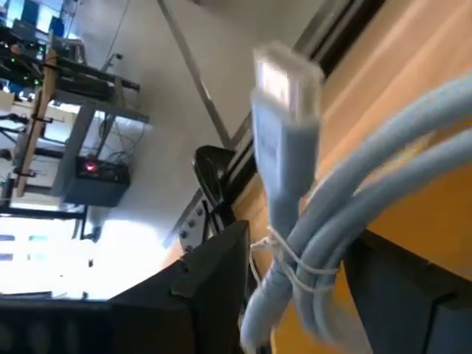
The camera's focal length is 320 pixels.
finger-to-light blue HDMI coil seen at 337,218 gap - 0.03 m.
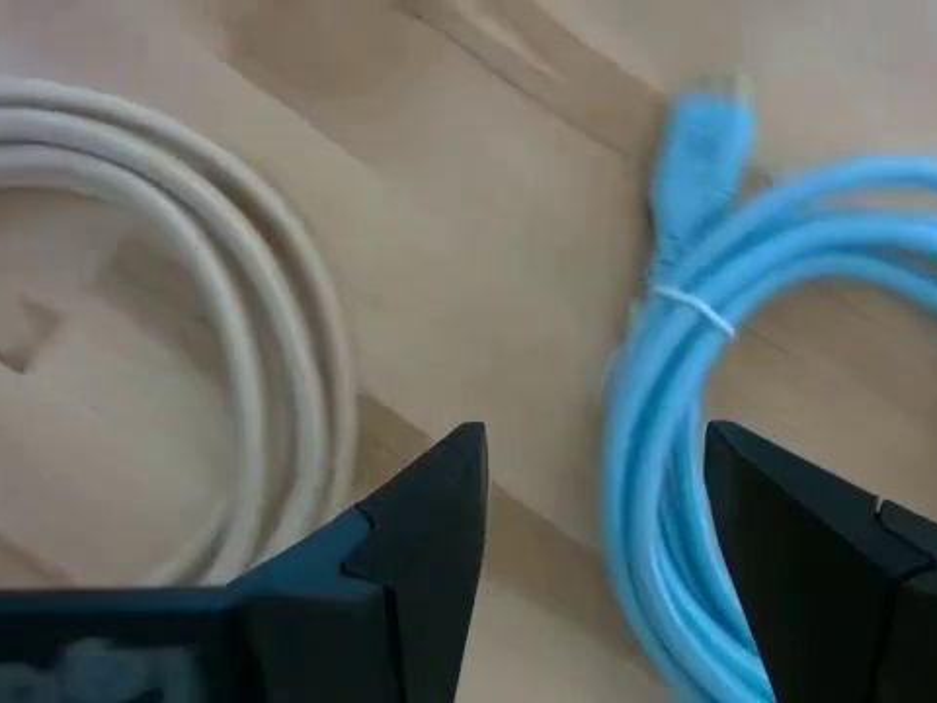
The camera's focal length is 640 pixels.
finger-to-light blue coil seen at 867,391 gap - 0.08 m.
